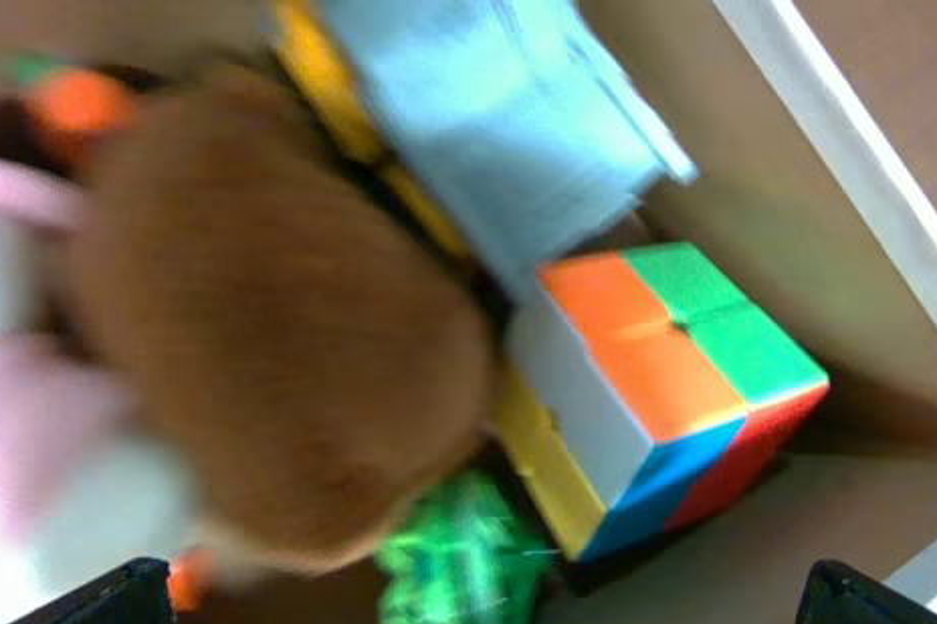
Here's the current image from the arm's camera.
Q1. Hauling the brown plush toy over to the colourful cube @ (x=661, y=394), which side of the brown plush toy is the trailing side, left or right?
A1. left

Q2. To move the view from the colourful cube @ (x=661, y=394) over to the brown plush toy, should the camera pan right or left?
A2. left

